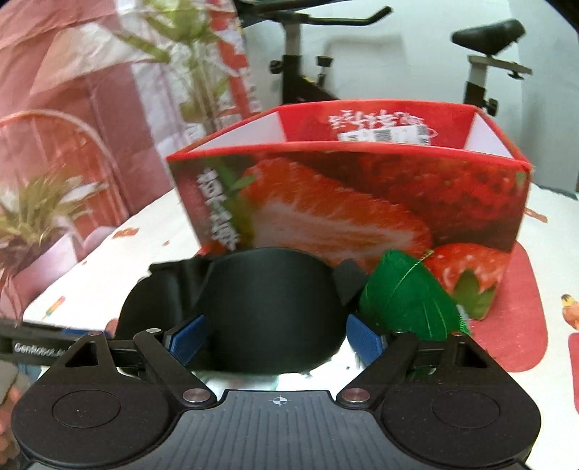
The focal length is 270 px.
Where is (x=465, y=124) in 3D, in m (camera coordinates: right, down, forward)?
(0.238, -0.163, 0.252)

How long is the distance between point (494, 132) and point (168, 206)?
52.3cm

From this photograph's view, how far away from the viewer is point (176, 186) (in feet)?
0.87

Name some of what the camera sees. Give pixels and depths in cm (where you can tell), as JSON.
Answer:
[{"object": "exercise bike", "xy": [298, 74], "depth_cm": 74.6}, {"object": "box", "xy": [347, 203], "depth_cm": 17.3}, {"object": "red mat", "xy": [514, 325]}]

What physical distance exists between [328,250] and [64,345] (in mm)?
201

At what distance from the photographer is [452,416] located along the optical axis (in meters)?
0.04

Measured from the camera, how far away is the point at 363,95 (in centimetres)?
92.7

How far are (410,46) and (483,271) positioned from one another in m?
1.02

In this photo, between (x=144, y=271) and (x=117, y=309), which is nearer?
(x=117, y=309)

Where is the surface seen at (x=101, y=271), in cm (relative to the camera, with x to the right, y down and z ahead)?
(-27.2, 2.9, 35.4)

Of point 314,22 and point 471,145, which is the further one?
point 314,22

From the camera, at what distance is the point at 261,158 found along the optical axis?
7.39 inches

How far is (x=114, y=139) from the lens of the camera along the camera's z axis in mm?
424

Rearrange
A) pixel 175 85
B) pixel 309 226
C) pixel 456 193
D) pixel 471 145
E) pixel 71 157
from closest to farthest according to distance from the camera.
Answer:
pixel 456 193
pixel 309 226
pixel 471 145
pixel 71 157
pixel 175 85

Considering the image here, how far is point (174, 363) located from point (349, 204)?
0.473ft

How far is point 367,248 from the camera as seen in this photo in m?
0.19

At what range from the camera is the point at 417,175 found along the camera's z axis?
0.14 metres

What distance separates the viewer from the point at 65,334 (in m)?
0.13
